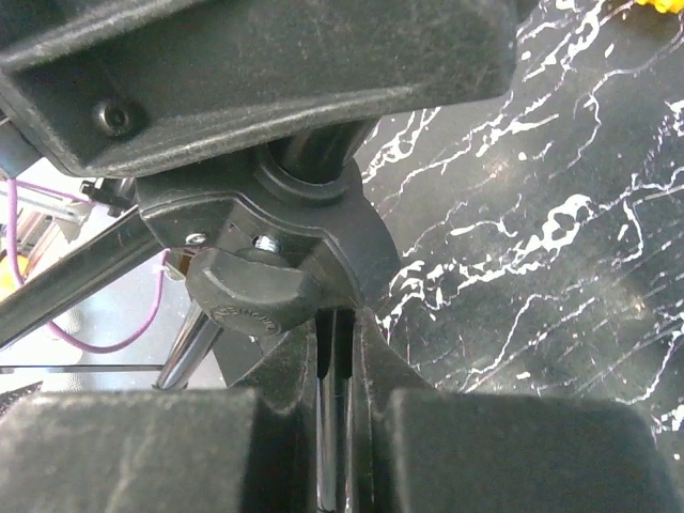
Seen from the camera, which is farther off, the surface at (619, 124) or the surface at (383, 214)?

The surface at (383, 214).

Distance of the surface at (482, 169) from the lens?

About 33.7 cm.

Estimate how far the surface at (619, 124) lies from the surface at (503, 184) in the physical scene.

About 8.4 cm.

